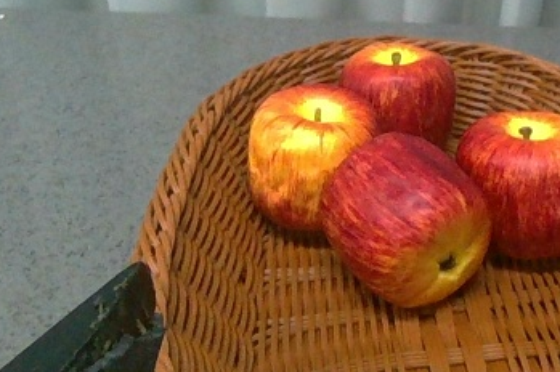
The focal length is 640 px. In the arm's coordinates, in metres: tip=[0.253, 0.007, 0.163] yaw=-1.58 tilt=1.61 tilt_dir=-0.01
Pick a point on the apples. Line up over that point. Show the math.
Apples: pixel (403, 217)
Spot straight below the gripper: below the picture
Gap right in the picture ≈ 0.013 m
Gap up in the picture ≈ 0.131 m
Picture right, in the arm's axes = (cos(yaw), sin(yaw)) = (cos(-1.58), sin(-1.58)) = (-0.009, -1.000)
Picture up, in the arm's axes = (-sin(yaw), cos(yaw)) = (1.000, -0.009)
Move = gap right × picture right + gap up × picture up = 0.013 × (-0.009, -1.000) + 0.131 × (1.000, -0.009) = (0.131, -0.014) m
New position = tip + move = (0.253, 0.007) + (0.131, -0.014) = (0.384, -0.007) m
Length of the move = √(0.131² + (-0.014)²) = 0.132 m
Lined up before moving (within 0.02 m)? 0.132 ≥ 0.02, so no
